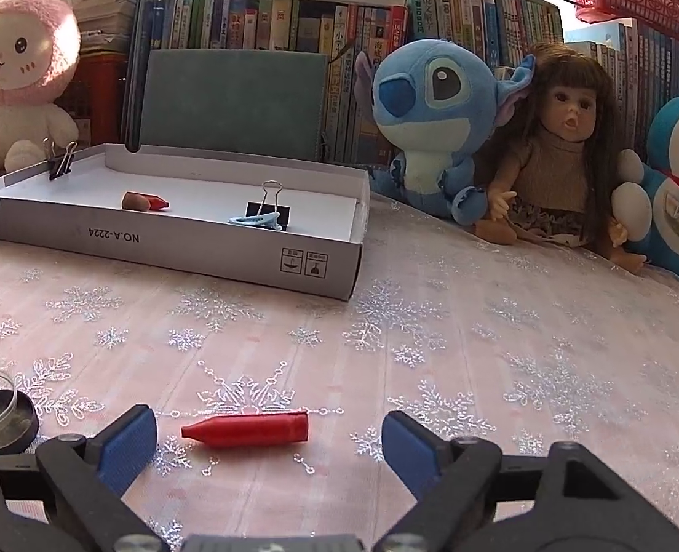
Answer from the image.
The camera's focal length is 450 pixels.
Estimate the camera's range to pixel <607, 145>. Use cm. Around 43.2 cm.
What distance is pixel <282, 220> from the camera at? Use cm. 35.1 cm.
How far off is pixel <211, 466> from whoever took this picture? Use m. 0.145 m, roughly.
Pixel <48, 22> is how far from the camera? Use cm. About 38.2 cm from the camera.
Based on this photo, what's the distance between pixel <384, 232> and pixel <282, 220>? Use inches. I'd say 3.6 in.
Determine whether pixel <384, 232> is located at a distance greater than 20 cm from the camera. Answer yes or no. Yes
